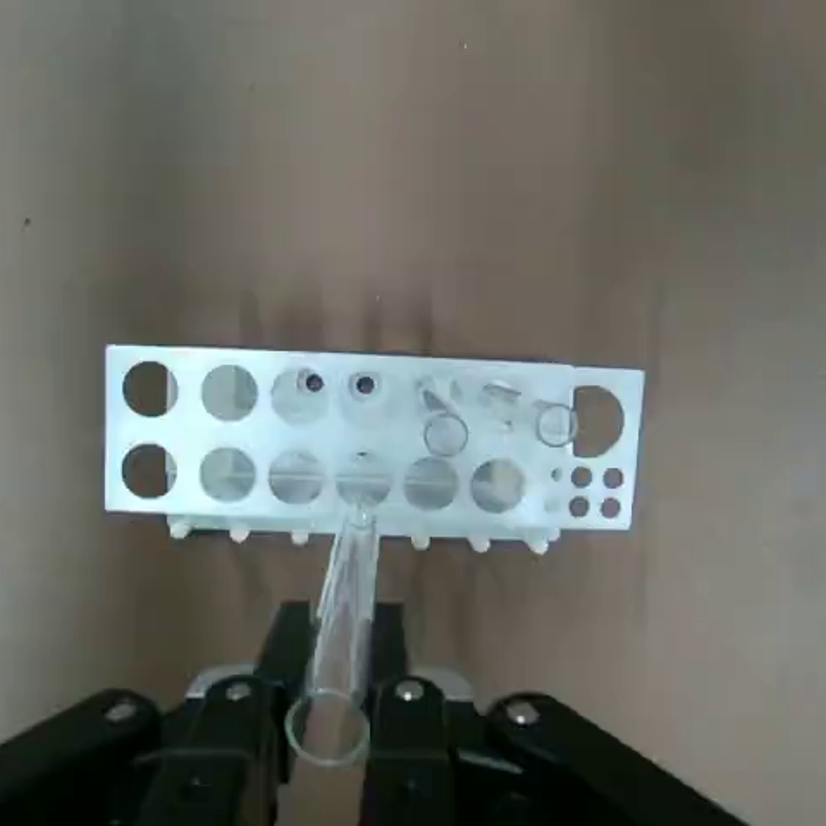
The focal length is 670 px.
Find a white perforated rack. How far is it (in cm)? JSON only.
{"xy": [172, 432], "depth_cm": 27.4}
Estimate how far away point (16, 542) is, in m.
0.373
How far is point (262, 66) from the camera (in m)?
0.350
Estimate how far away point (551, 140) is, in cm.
35.9
